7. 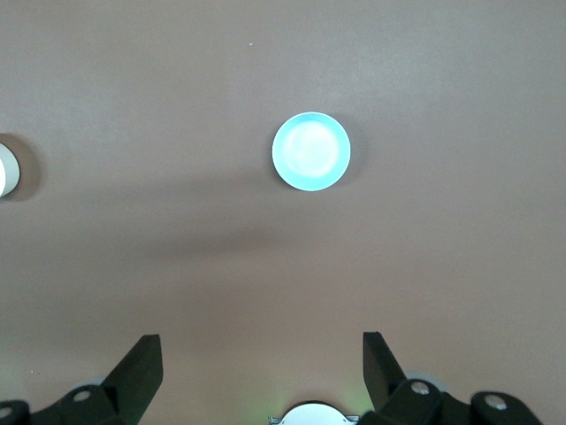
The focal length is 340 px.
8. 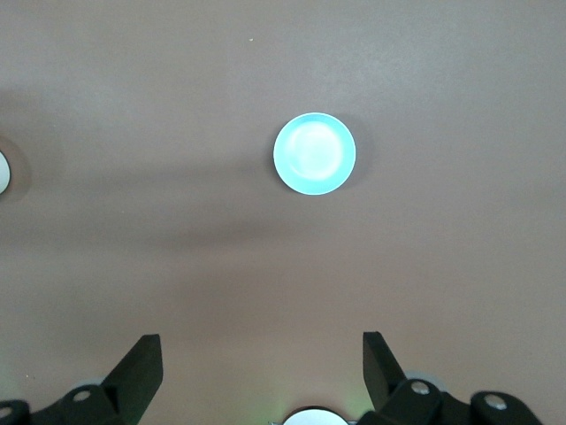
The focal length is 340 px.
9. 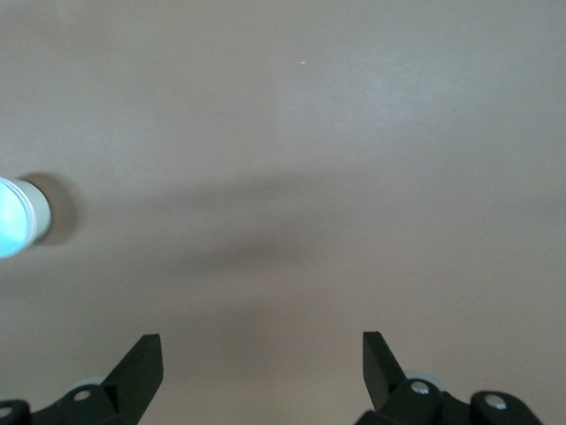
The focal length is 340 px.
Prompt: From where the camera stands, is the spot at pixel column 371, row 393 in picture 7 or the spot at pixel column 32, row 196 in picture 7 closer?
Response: That's the spot at pixel column 371, row 393 in picture 7.

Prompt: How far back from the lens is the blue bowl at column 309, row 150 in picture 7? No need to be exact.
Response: Maybe 56 centimeters.

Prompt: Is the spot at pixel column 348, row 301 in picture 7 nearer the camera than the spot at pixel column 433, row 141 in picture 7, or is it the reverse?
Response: The spot at pixel column 433, row 141 in picture 7 is closer to the camera.

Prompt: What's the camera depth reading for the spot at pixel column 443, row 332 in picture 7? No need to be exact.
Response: Depth: 64 centimeters.

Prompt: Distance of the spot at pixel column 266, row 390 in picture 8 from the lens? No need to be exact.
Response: About 69 centimeters.

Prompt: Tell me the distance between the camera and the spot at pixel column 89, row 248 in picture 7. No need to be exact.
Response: Roughly 64 centimeters from the viewpoint.

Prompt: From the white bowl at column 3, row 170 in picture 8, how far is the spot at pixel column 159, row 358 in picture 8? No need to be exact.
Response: Around 60 centimeters, point to point.

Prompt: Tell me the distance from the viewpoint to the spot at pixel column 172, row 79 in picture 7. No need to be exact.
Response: Maybe 55 centimeters.

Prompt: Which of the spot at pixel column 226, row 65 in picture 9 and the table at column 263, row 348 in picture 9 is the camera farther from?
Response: The table at column 263, row 348 in picture 9 lies farther out.

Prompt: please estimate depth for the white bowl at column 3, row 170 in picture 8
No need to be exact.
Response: 56 centimeters from the camera.

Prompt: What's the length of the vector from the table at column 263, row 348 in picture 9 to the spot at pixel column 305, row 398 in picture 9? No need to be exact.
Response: Best guess: 12 centimeters.

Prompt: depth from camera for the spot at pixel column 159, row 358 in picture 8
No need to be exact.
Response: Approximately 15 centimeters.

